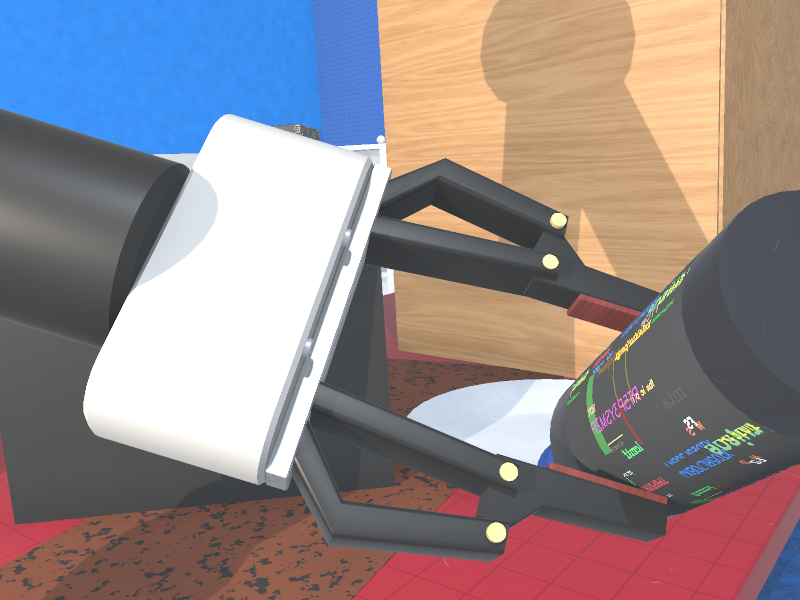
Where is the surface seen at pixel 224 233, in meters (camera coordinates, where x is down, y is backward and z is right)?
(-0.017, -0.196, -0.045)

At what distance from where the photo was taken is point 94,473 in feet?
1.96

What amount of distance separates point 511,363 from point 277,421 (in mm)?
794

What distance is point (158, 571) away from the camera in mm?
512

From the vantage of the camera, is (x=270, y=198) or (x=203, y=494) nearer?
(x=270, y=198)

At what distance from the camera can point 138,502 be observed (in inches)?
23.78

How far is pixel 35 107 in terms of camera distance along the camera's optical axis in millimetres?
3656

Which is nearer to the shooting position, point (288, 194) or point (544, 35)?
point (288, 194)

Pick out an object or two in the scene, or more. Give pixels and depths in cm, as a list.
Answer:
- bottle (699, 373): 15.2 cm

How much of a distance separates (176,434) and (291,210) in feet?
0.21

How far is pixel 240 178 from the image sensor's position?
204 millimetres

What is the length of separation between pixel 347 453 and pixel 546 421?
225 millimetres

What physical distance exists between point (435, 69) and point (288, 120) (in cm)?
380.1

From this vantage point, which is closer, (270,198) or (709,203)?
(270,198)

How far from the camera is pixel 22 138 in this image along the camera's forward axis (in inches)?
7.49

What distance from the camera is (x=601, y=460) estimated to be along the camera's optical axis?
0.660 feet

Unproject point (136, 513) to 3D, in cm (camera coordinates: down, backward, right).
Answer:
(16.9, -60.3, -20.9)

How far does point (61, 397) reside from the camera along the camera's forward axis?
583mm
